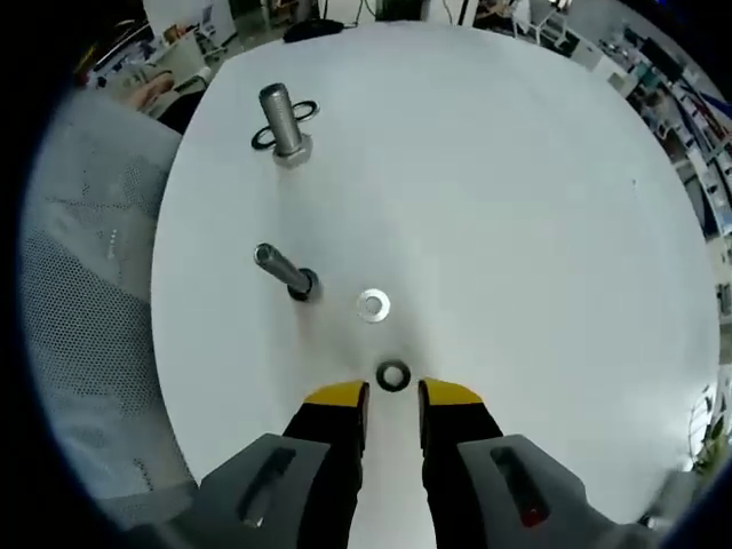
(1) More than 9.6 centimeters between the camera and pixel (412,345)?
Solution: Yes
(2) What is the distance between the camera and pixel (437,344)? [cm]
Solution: The camera is 13.7 centimeters from pixel (437,344).
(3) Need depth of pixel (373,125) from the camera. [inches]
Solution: Roughly 7.2 inches from the viewpoint.
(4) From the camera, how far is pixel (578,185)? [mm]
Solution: Close to 175 millimeters.
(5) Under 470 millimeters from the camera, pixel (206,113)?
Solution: Yes
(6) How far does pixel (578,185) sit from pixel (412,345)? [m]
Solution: Best guess: 0.230 meters.
